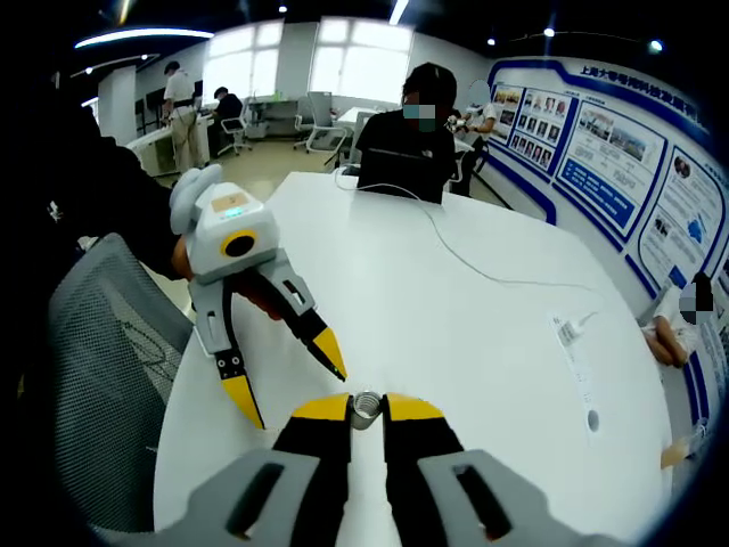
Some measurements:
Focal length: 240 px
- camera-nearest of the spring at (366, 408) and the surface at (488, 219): The spring at (366, 408).
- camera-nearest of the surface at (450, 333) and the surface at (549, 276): The surface at (450, 333).
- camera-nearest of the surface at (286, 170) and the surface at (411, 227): The surface at (411, 227).
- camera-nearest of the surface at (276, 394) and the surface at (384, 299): The surface at (276, 394).
